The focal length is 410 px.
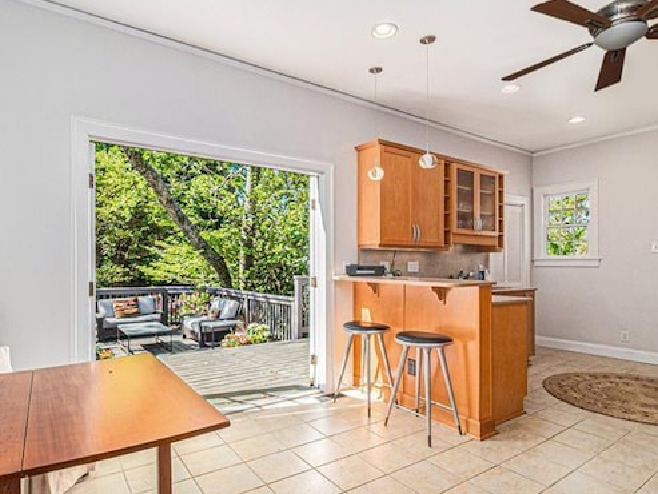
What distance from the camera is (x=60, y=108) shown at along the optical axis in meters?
2.73

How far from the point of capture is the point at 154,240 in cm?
867

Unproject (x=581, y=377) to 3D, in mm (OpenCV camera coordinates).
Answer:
(2707, 1397, 4286)

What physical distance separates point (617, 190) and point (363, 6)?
4.47m

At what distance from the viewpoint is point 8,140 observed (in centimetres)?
258

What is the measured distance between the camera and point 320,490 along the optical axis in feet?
7.34

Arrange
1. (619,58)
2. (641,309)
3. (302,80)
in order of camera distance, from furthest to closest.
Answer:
(641,309) → (302,80) → (619,58)

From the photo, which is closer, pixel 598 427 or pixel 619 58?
pixel 619 58

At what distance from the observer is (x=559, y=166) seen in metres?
5.91

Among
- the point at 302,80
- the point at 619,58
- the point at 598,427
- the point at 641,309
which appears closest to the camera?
the point at 619,58

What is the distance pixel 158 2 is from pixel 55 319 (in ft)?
7.01

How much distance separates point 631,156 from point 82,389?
6208 millimetres

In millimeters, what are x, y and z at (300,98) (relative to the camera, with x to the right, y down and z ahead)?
(-253, -1370, 3824)

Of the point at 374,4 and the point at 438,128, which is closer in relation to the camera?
the point at 374,4

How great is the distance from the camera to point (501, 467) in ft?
8.04

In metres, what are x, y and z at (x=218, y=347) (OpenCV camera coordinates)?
(-1.72, 1.57, 6.42)

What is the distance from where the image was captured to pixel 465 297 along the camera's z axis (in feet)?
9.91

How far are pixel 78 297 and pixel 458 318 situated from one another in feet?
8.73

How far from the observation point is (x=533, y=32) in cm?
294

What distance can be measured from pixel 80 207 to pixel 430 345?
8.32 feet

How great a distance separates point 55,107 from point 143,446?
249 centimetres

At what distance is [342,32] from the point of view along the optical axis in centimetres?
298
